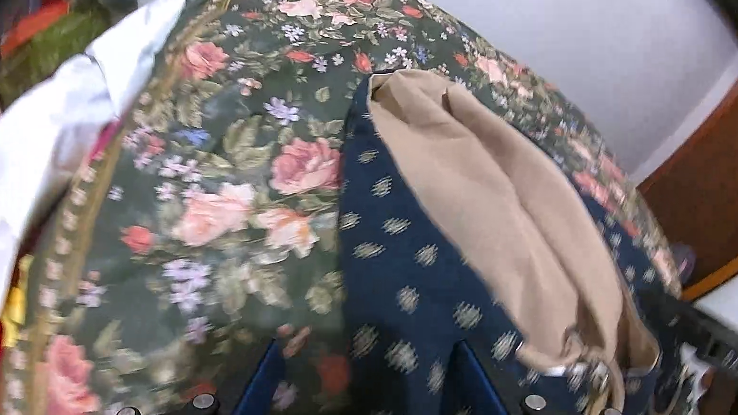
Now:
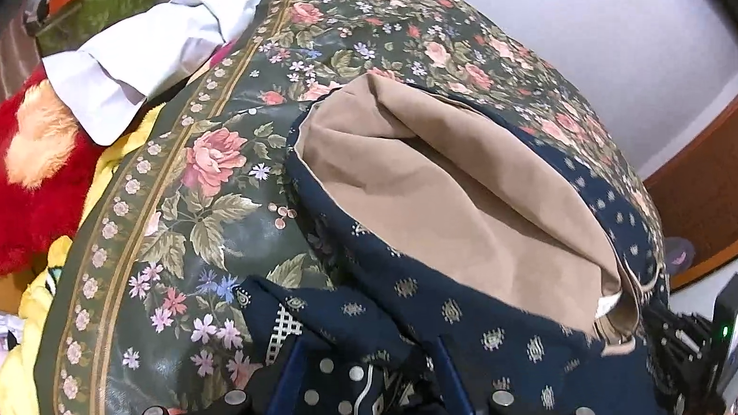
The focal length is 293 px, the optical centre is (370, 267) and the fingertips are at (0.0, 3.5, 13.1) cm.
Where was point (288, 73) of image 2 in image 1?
[156, 184]
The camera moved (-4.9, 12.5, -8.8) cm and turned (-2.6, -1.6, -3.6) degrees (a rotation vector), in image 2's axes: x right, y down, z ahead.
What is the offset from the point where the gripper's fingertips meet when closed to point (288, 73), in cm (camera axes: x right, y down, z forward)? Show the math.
Same point in image 1: (156, 184)
Lens distortion: too large to triangulate
Estimated depth ≈ 23.8 cm
Right of the camera ≈ -8.2 cm
Down from the camera ≈ -19.5 cm
From the fingertips = (right, down, depth) − fingertips = (-8.2, -19.5, 23.8) − (0.0, 3.5, 13.1) = (-8.2, -23.0, 10.7) cm
If I closed now, would that point be between the fingertips? no
